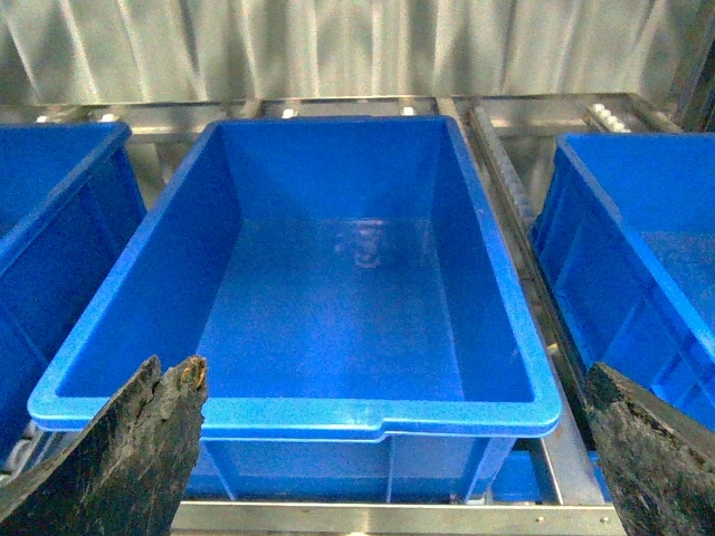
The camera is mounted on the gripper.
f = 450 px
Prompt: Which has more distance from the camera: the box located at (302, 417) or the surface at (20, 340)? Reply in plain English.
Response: Of the surface at (20, 340) and the box located at (302, 417), the more remote from the camera is the surface at (20, 340).

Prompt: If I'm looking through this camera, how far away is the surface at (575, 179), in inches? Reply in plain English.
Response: From the lens, the surface at (575, 179) is about 21.1 in away.

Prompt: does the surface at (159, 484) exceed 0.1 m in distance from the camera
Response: No.

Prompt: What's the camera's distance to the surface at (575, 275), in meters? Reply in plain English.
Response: Along the camera's viewing axis, the surface at (575, 275) is 0.535 m out.

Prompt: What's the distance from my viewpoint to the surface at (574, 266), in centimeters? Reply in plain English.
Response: From the viewpoint of this photo, the surface at (574, 266) is 54.0 cm away.

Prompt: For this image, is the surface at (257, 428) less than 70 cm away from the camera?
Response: Yes.

